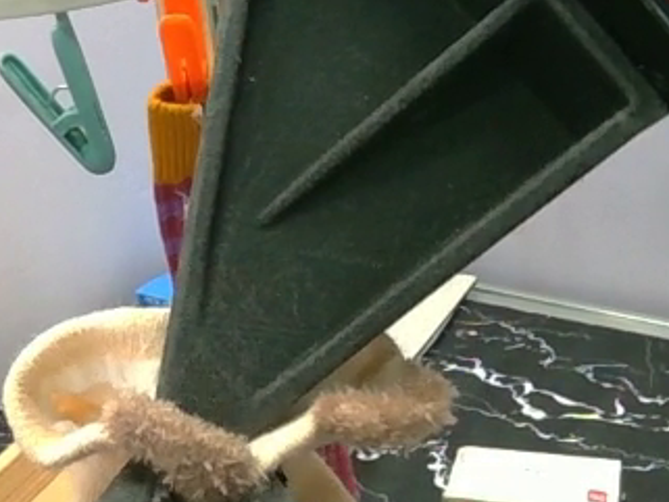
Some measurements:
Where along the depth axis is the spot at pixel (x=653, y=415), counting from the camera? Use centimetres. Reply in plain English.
It's roughly 72.8cm from the lens.
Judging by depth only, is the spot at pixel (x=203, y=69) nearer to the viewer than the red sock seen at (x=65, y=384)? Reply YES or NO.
NO
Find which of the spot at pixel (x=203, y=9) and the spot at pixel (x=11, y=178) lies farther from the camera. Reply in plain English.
Probably the spot at pixel (x=11, y=178).
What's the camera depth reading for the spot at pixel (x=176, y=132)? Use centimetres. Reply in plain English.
Maybe 38.9cm.
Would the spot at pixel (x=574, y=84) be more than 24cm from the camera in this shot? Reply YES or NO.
NO
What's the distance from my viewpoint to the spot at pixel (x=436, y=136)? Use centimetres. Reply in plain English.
It's roughly 13.6cm from the lens.
